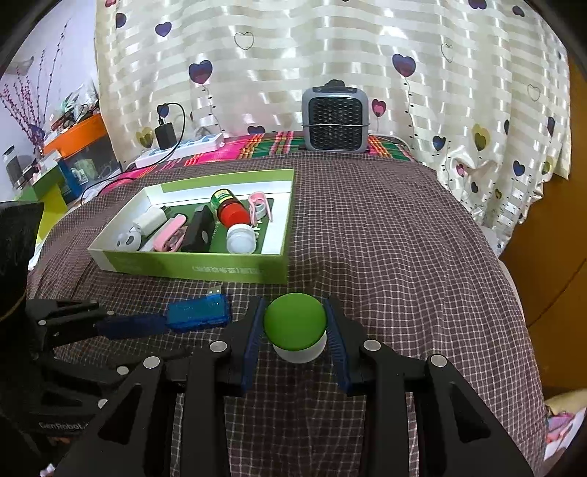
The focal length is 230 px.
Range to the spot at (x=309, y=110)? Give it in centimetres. 33.8 cm
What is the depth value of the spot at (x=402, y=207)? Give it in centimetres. 26.1 cm
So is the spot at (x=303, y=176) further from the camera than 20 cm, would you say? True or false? true
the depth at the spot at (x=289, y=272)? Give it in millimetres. 196 mm
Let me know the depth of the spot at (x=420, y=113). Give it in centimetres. 42.5 cm
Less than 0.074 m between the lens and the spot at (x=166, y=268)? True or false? false
